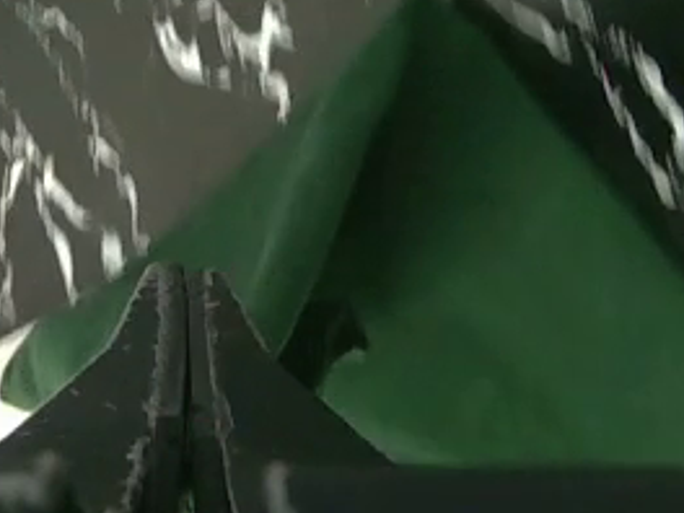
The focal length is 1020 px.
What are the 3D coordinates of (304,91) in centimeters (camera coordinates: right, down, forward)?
(-1.3, -5.4, 33.1)

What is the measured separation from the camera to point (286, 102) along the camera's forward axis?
336mm

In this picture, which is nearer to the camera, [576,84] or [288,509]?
[288,509]

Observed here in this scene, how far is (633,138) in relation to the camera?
280 millimetres

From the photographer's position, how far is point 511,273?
11.80 inches

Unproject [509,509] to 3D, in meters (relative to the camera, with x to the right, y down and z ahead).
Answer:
(0.005, 0.008, 0.035)

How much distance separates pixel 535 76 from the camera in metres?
0.291

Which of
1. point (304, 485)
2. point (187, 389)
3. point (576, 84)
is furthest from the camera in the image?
point (576, 84)

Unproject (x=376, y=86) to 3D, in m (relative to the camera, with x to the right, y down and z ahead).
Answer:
(0.010, -0.051, 0.307)

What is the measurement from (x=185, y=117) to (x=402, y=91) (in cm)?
9.1

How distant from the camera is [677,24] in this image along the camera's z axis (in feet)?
0.882

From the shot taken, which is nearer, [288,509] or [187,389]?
[288,509]

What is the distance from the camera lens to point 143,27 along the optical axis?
0.363 meters

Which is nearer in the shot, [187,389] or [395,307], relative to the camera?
[187,389]

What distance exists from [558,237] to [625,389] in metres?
0.044

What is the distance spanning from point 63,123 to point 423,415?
183 millimetres

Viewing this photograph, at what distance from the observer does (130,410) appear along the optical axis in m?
0.091

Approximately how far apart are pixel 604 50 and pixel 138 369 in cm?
21.0

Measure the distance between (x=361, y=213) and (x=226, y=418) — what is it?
231 millimetres

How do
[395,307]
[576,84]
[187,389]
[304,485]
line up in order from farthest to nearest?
[395,307]
[576,84]
[187,389]
[304,485]

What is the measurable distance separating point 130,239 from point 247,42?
93 mm

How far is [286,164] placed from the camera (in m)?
0.334

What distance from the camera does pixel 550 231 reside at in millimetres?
293
